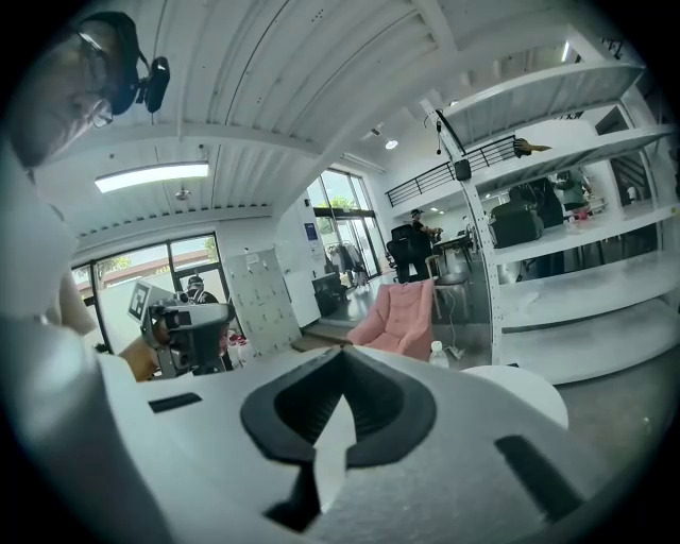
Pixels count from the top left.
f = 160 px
1. As seen in the photo, which lies farther from the camera: the surface at (x=380, y=281) or the surface at (x=389, y=215)?
Depth comparison of the surface at (x=380, y=281) and the surface at (x=389, y=215): the farther is the surface at (x=389, y=215).
2. closest to cam between the surface at (x=302, y=250) and the surface at (x=411, y=177)?
The surface at (x=302, y=250) and the surface at (x=411, y=177) differ in depth, and the closer of them is the surface at (x=302, y=250).
3. The surface at (x=221, y=259) and the surface at (x=234, y=291): which is further from the camera?
Of the surface at (x=221, y=259) and the surface at (x=234, y=291), the more distant from the viewpoint is the surface at (x=221, y=259).
4. Say whether the surface at (x=424, y=155) is located less than 1000 centimeters from the camera that shot this. Yes or no?
Yes.
5. In three-dimensional space, how far apart are the surface at (x=234, y=291) and the surface at (x=411, y=177)?
The direct distance between the surface at (x=234, y=291) and the surface at (x=411, y=177) works out to 753 centimeters.
6. Calculate the distance from the surface at (x=389, y=215) to the surface at (x=302, y=250).
distance from the surface at (x=389, y=215) to the surface at (x=302, y=250) is roughly 489 centimeters
7. What's the straight distance from the surface at (x=424, y=155) over to the surface at (x=380, y=281)?
The Euclidean distance from the surface at (x=424, y=155) to the surface at (x=380, y=281) measures 552 centimeters.
